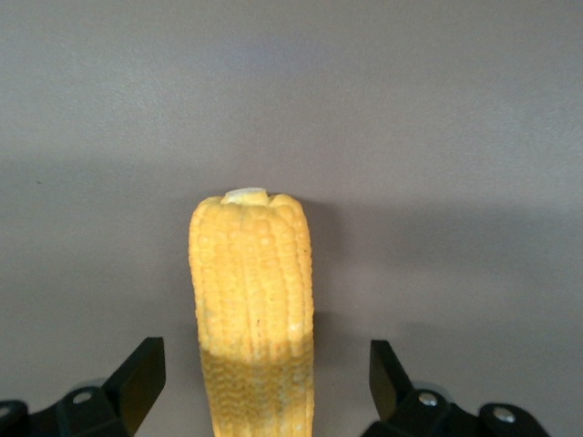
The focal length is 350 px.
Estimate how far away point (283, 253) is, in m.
0.131
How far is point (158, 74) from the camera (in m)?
0.164
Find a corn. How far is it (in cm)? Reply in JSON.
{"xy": [250, 250], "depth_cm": 12.8}
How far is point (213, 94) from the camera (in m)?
0.164
